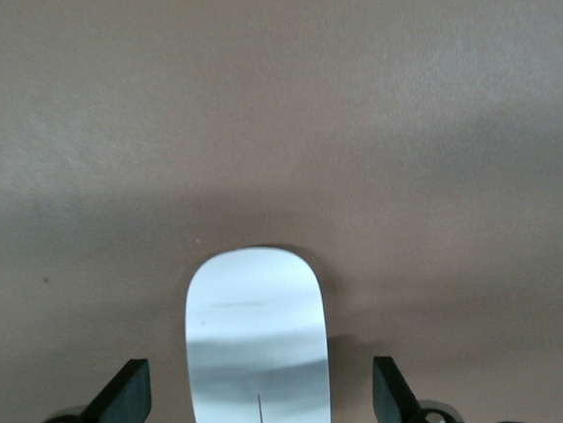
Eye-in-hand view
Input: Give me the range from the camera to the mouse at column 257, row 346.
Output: 15.9 centimeters
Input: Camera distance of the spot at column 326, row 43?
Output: 14.6 centimeters
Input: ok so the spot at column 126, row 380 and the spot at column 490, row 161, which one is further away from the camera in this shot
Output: the spot at column 490, row 161
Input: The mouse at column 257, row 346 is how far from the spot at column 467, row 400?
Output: 10.1 centimeters
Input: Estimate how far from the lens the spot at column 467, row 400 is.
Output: 16.9 centimeters
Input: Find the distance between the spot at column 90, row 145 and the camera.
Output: 15.6 centimeters
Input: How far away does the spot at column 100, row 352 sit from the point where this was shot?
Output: 17.2 centimeters
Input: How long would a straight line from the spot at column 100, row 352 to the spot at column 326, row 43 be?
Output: 16.6 centimeters
